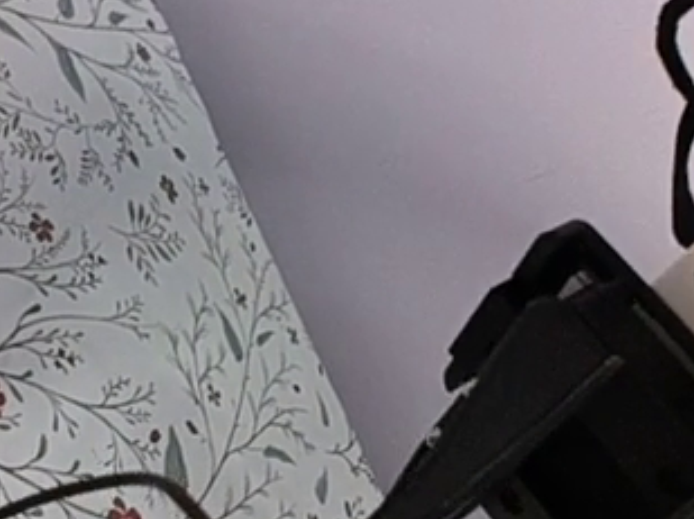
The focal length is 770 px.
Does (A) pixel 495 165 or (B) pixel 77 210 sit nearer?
(B) pixel 77 210

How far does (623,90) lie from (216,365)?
337 millimetres

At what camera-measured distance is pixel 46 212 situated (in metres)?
0.31

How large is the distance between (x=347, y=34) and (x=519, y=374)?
45.3 centimetres

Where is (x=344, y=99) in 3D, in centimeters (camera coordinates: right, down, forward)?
(-0.1, -11.8, 56.0)

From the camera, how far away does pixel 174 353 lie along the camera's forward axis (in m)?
0.36

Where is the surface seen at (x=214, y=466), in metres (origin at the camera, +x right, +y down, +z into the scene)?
(-0.063, 0.099, 0.355)

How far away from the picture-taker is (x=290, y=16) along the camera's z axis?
561mm

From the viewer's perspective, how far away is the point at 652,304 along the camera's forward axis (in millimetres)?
161

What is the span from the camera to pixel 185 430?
0.34 meters

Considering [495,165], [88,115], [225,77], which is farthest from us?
[225,77]

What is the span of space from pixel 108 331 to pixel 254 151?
0.931ft

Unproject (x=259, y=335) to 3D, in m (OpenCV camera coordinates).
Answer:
(-0.053, 0.046, 0.458)

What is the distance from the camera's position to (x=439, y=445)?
0.14 m

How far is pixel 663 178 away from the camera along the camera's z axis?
0.51m

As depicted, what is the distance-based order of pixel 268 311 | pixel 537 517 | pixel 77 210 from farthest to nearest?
pixel 268 311
pixel 77 210
pixel 537 517

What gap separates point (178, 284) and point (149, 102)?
12.6 cm

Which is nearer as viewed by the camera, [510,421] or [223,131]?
[510,421]

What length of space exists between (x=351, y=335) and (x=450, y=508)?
0.45 m

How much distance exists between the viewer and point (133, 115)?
1.392ft

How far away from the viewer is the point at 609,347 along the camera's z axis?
146mm

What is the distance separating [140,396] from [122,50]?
0.746 feet

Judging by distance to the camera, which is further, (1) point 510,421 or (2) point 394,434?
(2) point 394,434
